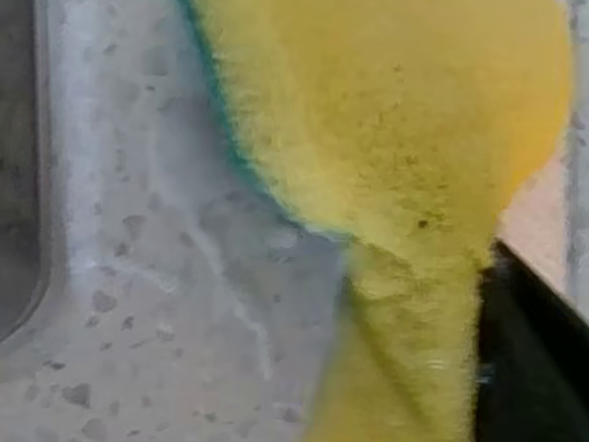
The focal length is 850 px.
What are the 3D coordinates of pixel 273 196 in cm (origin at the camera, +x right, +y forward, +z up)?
(-0.4, 13.6, 0.4)

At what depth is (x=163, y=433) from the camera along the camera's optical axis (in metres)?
0.131

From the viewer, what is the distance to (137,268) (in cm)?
13.2

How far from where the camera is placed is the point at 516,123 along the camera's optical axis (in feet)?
0.440

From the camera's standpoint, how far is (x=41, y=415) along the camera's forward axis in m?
0.124

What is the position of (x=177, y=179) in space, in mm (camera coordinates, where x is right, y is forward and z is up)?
(-19, 136, 7)

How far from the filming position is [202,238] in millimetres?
137

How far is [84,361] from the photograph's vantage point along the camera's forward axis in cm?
12.8

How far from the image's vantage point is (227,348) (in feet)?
0.449

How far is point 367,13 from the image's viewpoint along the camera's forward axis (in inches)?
5.23

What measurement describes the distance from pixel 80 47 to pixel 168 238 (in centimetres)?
3.3

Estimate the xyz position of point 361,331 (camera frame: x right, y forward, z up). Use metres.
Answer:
(0.009, 0.127, -0.016)

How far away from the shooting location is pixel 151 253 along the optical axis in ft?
0.437
